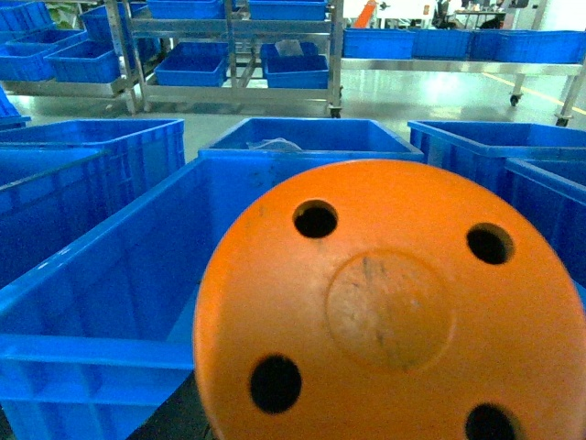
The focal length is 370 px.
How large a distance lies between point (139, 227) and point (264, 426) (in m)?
0.301

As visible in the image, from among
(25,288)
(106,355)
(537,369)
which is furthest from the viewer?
(25,288)

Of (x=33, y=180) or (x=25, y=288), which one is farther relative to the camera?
(x=33, y=180)

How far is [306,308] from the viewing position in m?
0.069

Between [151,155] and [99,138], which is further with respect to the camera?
[99,138]

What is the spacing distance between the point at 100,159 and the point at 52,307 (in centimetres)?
40.7

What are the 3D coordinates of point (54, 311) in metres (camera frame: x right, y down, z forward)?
(-0.148, 0.050, 0.221)

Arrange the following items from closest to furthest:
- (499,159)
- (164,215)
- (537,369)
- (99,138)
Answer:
(537,369) → (164,215) → (499,159) → (99,138)

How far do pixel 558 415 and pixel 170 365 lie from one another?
14.2 cm

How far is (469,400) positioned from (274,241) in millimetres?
45

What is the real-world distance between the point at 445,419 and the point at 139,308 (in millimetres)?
321

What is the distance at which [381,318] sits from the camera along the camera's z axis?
6.6 centimetres

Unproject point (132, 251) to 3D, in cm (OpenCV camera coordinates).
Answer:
(-14.4, 2.0, 31.5)

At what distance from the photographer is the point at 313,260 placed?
7.3cm

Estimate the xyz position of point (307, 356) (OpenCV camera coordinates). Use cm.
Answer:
(0.1, 2.3, 6.5)

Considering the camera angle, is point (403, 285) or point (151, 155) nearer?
point (403, 285)

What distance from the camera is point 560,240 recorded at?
17.05 inches

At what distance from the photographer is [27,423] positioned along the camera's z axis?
7.26 inches

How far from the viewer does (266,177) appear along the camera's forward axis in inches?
21.92

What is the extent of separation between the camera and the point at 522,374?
6.2 centimetres

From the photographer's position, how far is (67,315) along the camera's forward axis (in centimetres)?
23.3

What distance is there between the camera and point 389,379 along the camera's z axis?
0.063 m
